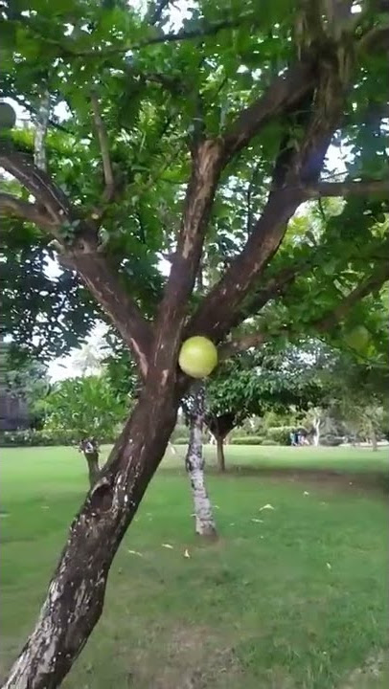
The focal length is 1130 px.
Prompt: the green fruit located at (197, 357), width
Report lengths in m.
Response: 0.17

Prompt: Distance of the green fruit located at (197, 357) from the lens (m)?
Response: 4.56

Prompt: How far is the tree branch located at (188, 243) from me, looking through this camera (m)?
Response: 4.74

